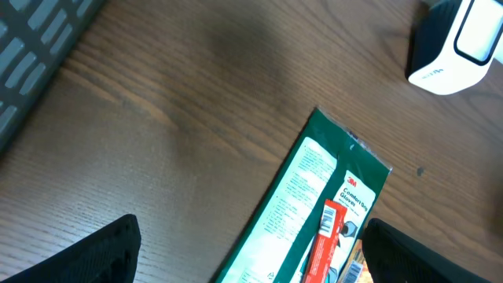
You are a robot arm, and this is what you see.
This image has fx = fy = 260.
<question>Vertically, in the tool's frame, how far is it from the tool tip's line to the white scanner?</question>
<answer>5.7 cm up</answer>
<question>How far to the side of the end effector does the white scanner lie?</question>
<answer>26.9 cm right</answer>
<question>Along the approach direction, how far must the gripper still advance to reach the orange-edged packet at [334, 209]?</question>
<answer>16.6 cm</answer>
<question>Could you work out how far sideways the hand has to go to line up with the orange-edged packet at [334, 209]?</question>
<answer>9.7 cm right</answer>
<question>can u tell if the green packet at [331, 170] is left or right of gripper</question>
<answer>right</answer>
